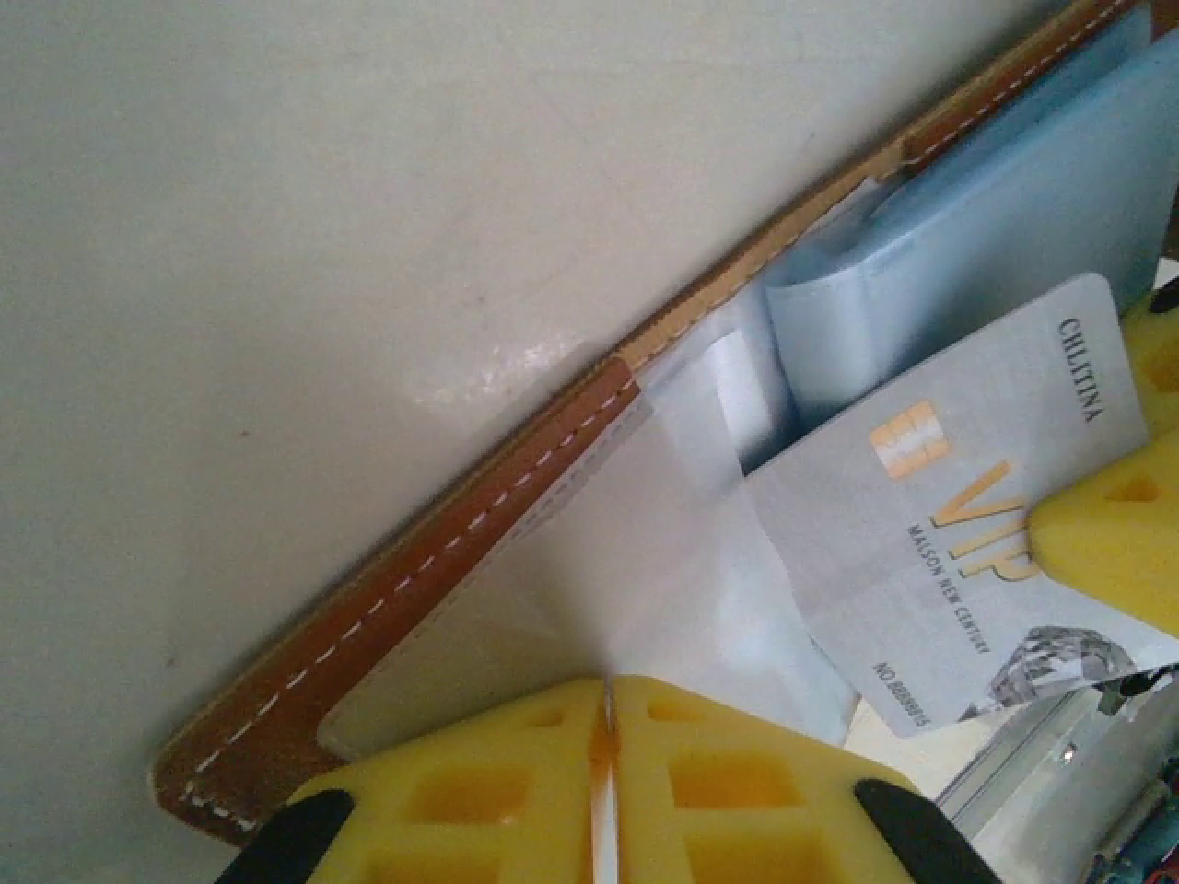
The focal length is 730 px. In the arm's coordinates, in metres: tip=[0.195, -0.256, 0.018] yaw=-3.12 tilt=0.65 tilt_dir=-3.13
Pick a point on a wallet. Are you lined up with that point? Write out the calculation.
Wallet: at (603, 547)
Spot straight below the gripper: (584, 693)
Offset right in the image ~ 0.002 m
Offset up in the image ~ 0.023 m
Image right, in the arm's axes = (cos(yaw), sin(yaw)) = (cos(-3.12), sin(-3.12)) = (-1.000, -0.022)
Image up, in the arm's axes = (-sin(yaw), cos(yaw)) = (0.022, -1.000)
Move = offset right * image right + offset up * image up = 0.002 * (-1.000, -0.022) + 0.023 * (0.022, -1.000) = (-0.001, -0.023) m
Goal = tip + move = (0.195, -0.256) + (-0.001, -0.023) = (0.194, -0.279) m
Length of the move = sqrt((-0.001)**2 + (-0.023)**2) = 0.023 m
Lined up (within 0.02 m)? 0.023 >= 0.02, so no
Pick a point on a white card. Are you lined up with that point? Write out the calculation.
White card: at (894, 514)
Spot straight below the gripper: (584, 693)
Offset right in the image ~ 0.041 m
Offset up in the image ~ 0.019 m
Image right, in the arm's axes = (cos(yaw), sin(yaw)) = (cos(-3.12), sin(-3.12)) = (-1.000, -0.022)
Image up, in the arm's axes = (-sin(yaw), cos(yaw)) = (0.022, -1.000)
Move = offset right * image right + offset up * image up = 0.041 * (-1.000, -0.022) + 0.019 * (0.022, -1.000) = (-0.041, -0.020) m
Goal = tip + move = (0.195, -0.256) + (-0.041, -0.020) = (0.154, -0.276) m
Length of the move = sqrt((-0.041)**2 + (-0.020)**2) = 0.046 m
Lined up (within 0.02 m)? 0.046 >= 0.02, so no
